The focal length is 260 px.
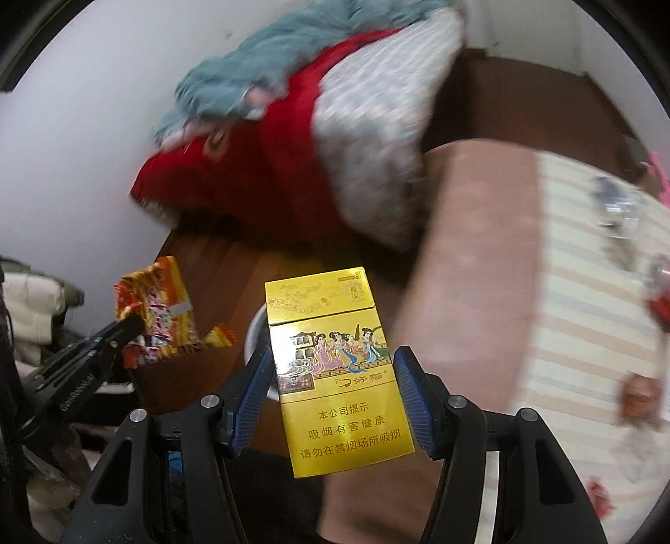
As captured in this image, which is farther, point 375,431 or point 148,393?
point 148,393

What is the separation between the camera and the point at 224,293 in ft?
3.506

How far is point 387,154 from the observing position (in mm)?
424

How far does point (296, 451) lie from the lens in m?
0.090

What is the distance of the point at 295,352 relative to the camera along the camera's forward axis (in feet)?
0.372

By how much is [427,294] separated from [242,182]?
0.634 m

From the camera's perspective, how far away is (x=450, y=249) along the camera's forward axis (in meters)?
0.289

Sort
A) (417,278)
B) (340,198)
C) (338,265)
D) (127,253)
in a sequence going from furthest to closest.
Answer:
1. (127,253)
2. (338,265)
3. (340,198)
4. (417,278)

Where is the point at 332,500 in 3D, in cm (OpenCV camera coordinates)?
(0.0, 24.7, 21.8)

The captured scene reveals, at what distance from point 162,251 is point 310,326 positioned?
1.748 m

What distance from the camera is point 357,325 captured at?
11.8cm

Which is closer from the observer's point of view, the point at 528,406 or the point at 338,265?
the point at 528,406

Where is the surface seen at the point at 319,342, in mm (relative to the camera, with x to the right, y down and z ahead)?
(-6, 26, 115)

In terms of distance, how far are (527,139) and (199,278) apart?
1.740m

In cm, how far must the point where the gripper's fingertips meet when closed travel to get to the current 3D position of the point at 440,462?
18.9

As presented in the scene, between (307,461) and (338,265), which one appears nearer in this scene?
(307,461)

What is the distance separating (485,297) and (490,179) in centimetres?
18.6

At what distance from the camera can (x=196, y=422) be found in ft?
0.202

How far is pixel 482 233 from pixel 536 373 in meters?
0.179

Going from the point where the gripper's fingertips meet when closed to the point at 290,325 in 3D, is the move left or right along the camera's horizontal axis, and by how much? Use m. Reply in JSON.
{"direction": "left", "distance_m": 0.021}

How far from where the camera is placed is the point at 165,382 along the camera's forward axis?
100.4 cm

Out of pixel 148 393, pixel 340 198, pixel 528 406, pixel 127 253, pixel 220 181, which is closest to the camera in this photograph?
pixel 528 406

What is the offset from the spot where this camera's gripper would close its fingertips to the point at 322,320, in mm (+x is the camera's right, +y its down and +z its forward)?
(-6, -20, -10)

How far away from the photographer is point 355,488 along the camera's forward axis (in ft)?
0.706

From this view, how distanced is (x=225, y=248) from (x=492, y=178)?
1.172m

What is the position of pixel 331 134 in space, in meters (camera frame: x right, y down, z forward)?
(-0.002, -0.299, 0.456)

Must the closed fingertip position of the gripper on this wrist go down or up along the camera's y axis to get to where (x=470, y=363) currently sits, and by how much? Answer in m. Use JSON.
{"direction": "down", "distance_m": 0.045}
